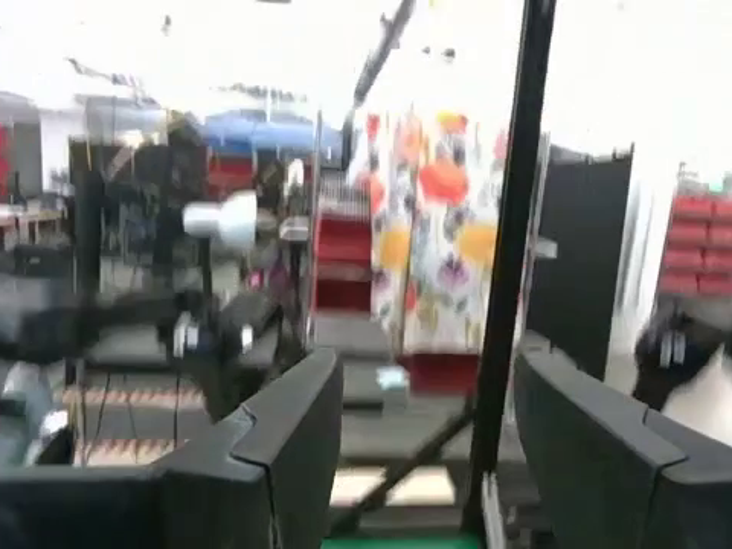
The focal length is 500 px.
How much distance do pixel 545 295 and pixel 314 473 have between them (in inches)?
143.04

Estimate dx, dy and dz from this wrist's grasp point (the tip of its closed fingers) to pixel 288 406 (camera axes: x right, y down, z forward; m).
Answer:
(-0.026, 0.000, -0.035)

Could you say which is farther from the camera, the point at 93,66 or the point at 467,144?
the point at 93,66

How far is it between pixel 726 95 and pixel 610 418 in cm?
520.6

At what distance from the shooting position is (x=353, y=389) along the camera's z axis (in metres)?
1.203

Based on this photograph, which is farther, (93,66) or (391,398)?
(93,66)

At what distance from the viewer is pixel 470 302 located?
2.757m

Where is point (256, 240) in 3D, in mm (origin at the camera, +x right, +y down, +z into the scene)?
(-242, -76, 1115)

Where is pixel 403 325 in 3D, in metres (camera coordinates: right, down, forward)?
(0.208, 0.280, 2.701)

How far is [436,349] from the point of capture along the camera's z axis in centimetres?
276.1

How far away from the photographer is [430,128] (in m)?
2.603

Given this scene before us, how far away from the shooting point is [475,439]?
77.9 centimetres

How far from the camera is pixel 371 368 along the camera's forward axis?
4.435ft

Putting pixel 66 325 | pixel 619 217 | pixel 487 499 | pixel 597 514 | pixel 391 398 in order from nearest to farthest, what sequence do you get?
pixel 597 514, pixel 66 325, pixel 487 499, pixel 391 398, pixel 619 217

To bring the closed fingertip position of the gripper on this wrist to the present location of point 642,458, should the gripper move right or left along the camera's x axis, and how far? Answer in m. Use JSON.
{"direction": "right", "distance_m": 0.020}

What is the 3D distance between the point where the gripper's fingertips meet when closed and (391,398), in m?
1.122

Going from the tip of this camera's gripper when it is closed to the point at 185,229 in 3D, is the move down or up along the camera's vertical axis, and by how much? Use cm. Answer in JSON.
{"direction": "up", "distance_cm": 11.9}

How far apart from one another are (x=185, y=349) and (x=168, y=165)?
27.35 inches

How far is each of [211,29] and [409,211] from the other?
2.938 metres

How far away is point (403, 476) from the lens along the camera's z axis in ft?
2.541

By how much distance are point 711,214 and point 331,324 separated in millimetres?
4015

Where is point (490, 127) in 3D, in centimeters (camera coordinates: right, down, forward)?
(66.8, -78.7, 262.8)

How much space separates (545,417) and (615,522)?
22 mm

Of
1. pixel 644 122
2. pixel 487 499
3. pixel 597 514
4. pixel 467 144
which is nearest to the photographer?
pixel 597 514

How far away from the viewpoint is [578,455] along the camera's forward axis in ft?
0.244

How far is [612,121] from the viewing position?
160.67 inches

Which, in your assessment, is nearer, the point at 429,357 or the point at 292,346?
the point at 292,346
